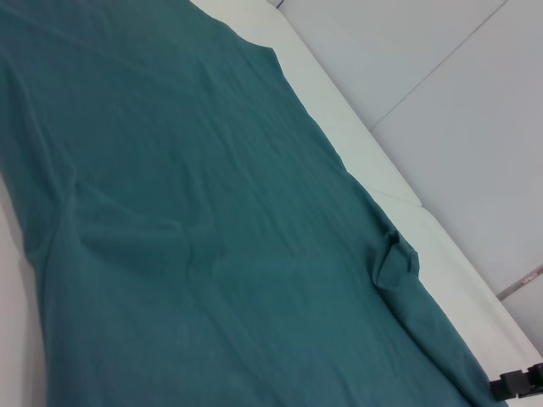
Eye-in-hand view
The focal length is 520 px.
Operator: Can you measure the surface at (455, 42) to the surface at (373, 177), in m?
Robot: 0.306 m
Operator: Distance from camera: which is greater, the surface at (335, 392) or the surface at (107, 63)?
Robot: the surface at (107, 63)
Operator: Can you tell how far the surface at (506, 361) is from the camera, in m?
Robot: 0.630 m
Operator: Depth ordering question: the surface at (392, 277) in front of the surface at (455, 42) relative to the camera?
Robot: yes
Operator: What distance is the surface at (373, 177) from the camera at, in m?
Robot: 0.779 m
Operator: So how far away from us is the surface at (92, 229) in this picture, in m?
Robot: 0.272 m
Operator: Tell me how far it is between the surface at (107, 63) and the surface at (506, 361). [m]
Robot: 0.558 m
